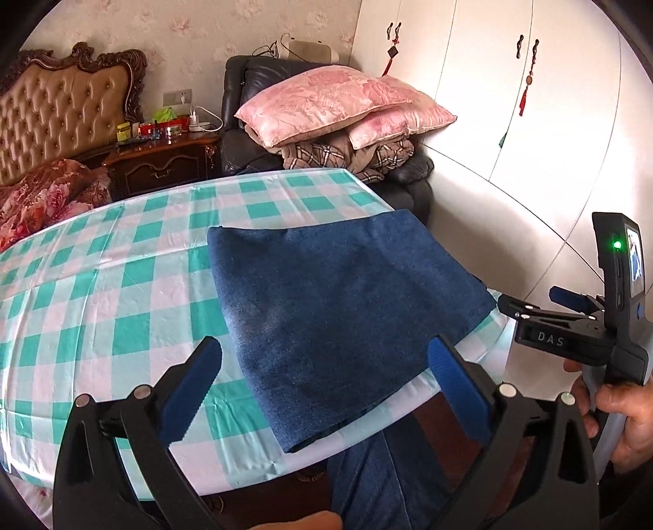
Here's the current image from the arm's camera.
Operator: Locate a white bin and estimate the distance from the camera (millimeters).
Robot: white bin not visible
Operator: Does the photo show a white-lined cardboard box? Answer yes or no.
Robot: no
Operator: Depth ordering question: point x=526, y=387 in front of point x=363, y=352 relative to the camera? Answer yes or no.
Robot: no
Operator: At which pixel can you see the folded pants, and how far away, in millimeters?
Robot: x=338, y=310, 280 millimetres
